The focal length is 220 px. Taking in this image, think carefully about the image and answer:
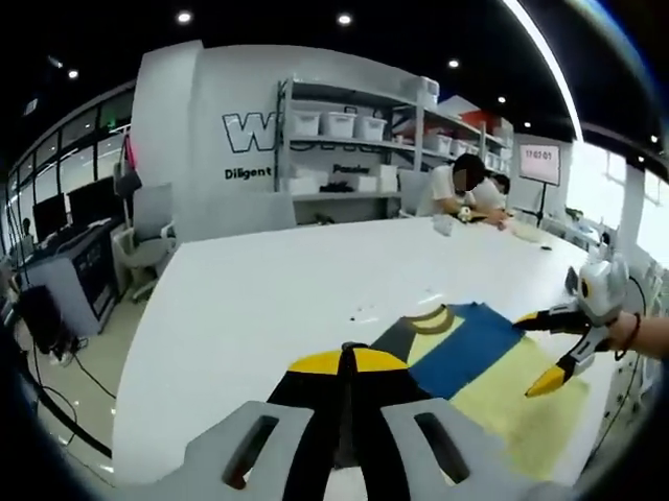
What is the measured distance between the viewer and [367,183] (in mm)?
2336

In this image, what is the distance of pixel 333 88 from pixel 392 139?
4.087ft

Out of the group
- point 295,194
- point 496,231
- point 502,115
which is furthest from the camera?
point 502,115

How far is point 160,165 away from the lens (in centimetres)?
152.2

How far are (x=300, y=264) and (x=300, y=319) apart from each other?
0.242 meters

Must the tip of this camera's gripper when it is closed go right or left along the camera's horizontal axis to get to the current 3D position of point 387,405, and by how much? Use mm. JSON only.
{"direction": "right", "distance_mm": 17}

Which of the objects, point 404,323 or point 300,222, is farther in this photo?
point 300,222

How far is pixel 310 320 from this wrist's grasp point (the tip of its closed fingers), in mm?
315

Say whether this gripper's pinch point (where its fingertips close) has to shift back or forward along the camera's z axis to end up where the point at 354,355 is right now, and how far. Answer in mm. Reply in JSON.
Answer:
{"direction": "back", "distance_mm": 28}

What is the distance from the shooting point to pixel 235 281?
535mm

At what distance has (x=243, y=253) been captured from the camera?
0.697 m

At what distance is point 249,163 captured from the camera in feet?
7.170

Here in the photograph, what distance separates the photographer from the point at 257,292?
0.497m

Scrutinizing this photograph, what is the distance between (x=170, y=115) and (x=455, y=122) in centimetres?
342.6

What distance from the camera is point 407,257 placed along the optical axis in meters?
0.717

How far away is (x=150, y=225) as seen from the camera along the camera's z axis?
1420mm

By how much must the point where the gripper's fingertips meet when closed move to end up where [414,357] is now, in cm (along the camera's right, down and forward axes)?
(13.1, 13.3, 20.8)

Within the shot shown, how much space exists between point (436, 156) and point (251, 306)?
10.017ft

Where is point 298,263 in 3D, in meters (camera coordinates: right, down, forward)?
(-0.120, 0.040, 0.647)

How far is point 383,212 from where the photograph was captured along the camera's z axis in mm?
3032

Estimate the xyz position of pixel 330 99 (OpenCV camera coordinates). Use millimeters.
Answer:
(-99, -1780, 2190)

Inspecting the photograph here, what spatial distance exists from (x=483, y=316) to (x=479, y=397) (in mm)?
217

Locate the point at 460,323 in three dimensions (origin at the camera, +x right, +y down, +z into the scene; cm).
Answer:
(25.9, 15.6, 40.5)

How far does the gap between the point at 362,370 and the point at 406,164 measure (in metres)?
3.318

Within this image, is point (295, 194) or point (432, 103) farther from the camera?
point (432, 103)

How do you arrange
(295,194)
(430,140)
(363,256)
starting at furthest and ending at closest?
(430,140) > (295,194) > (363,256)
